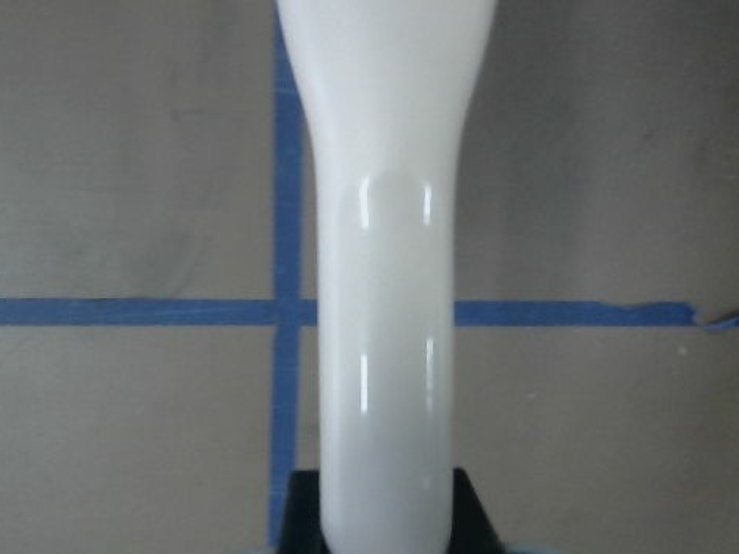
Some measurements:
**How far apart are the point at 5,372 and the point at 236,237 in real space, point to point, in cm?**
They're about 9.4 centimeters apart.

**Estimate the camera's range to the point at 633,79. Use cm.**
Somewhere near 24.3 centimeters.

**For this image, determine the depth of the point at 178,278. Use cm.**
24.5 centimeters from the camera.

